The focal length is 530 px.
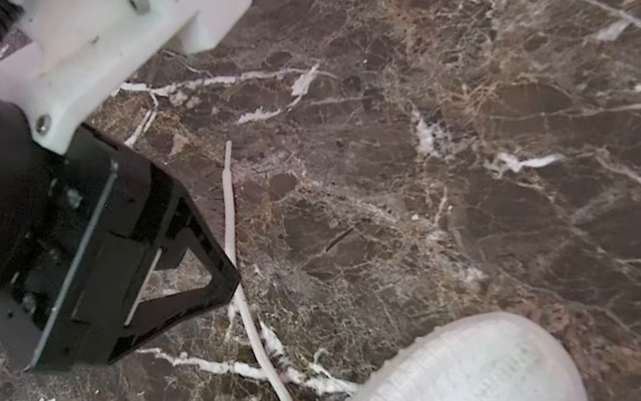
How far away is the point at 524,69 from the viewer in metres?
0.285

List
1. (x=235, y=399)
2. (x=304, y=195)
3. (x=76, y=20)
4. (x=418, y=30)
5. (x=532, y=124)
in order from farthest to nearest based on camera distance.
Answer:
(x=418, y=30) → (x=304, y=195) → (x=532, y=124) → (x=235, y=399) → (x=76, y=20)

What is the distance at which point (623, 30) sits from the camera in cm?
27.7

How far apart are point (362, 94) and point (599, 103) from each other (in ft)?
0.377

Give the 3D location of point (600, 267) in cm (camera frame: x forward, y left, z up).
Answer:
(22.7, -11.4, -2.8)

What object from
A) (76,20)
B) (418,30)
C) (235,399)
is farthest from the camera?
(418,30)

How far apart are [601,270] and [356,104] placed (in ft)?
0.484

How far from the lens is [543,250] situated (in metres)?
0.238

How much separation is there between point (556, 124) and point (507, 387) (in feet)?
0.417

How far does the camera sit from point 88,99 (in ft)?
0.515

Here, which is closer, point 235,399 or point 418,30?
point 235,399

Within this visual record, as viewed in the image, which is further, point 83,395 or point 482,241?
point 83,395

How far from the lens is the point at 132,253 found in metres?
0.156

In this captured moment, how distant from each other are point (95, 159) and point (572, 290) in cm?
18.9

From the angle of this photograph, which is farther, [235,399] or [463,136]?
[463,136]

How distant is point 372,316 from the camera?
0.248 m

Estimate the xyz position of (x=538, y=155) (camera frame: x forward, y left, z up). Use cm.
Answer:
(26.0, -9.8, 1.6)

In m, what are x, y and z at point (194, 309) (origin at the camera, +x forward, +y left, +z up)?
(0.214, 0.053, -0.043)

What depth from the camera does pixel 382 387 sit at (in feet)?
0.640

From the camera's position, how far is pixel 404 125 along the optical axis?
0.293m

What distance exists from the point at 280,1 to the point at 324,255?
17.9 cm

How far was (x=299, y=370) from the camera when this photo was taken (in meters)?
0.245

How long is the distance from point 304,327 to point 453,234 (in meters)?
0.081
